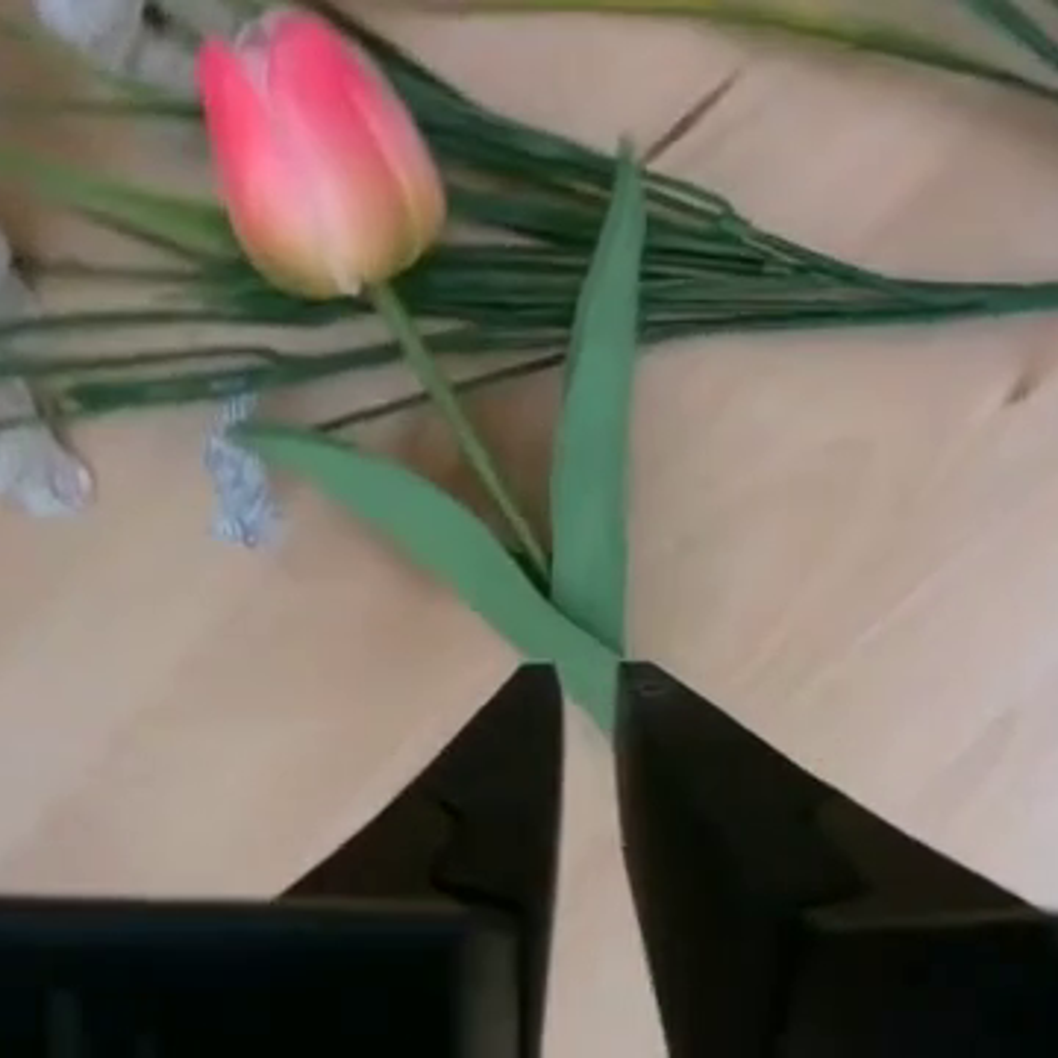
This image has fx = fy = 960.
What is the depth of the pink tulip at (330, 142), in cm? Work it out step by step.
Physical span: about 3.5 cm
Edge pixels: (219, 198), (403, 106)
Span in pixels = sqrt((403 - 219)^2 + (198 - 106)^2) = 206 px
Distance = focal length * physical span / span in pixels = 960 * 3.5 / 206 = 16.3 cm
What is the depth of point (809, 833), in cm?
6.5
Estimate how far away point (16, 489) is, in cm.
20.0
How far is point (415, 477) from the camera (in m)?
0.19
